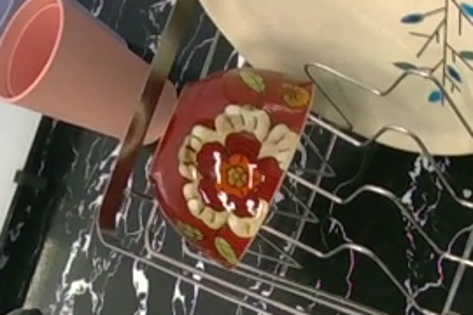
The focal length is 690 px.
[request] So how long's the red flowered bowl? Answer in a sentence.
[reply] Along its longest axis, the red flowered bowl measures 9.8 cm.
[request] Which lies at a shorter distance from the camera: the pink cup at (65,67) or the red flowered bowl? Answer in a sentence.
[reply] Between the pink cup at (65,67) and the red flowered bowl, the one more in the foreground is the red flowered bowl.
